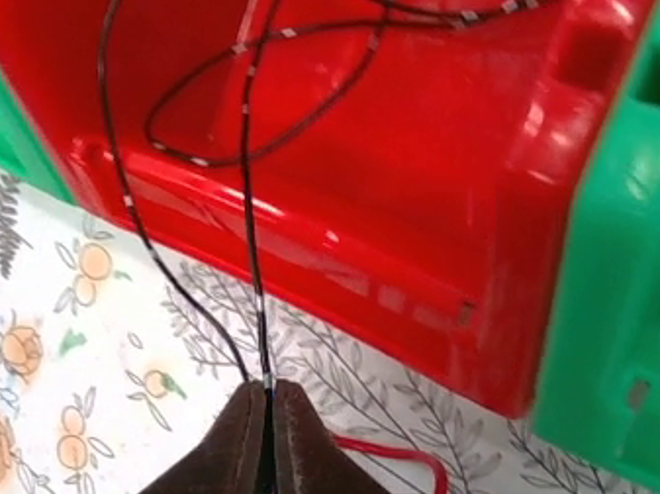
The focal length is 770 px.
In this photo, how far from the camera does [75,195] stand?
18.6cm

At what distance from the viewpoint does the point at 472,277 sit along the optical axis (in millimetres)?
137

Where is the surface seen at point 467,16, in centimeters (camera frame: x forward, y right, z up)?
(17.8, 3.0, 5.1)

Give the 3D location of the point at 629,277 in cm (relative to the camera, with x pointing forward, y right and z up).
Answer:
(9.6, 3.6, -0.4)

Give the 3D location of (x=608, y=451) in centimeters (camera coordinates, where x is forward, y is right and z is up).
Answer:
(13.0, 4.7, -3.5)

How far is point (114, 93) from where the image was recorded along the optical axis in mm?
172

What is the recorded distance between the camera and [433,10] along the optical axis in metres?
0.181

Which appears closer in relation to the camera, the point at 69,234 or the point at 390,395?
the point at 390,395

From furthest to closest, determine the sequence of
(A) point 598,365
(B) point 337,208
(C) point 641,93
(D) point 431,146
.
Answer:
(D) point 431,146 > (B) point 337,208 > (A) point 598,365 > (C) point 641,93

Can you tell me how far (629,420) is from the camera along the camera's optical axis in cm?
12.1

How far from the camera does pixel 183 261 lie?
21.7cm

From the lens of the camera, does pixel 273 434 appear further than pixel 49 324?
No

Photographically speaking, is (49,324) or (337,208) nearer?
(337,208)

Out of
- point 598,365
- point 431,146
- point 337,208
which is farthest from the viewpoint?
point 431,146

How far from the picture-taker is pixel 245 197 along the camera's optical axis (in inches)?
6.13

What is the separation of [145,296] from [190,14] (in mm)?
82

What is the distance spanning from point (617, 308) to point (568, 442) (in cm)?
4.2

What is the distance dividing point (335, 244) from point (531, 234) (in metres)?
0.050

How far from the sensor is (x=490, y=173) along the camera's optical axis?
17.4cm

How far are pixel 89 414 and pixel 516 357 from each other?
0.152 meters

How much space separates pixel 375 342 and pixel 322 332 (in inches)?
1.77

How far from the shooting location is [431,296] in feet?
0.449

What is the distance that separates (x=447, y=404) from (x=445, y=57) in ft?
0.262
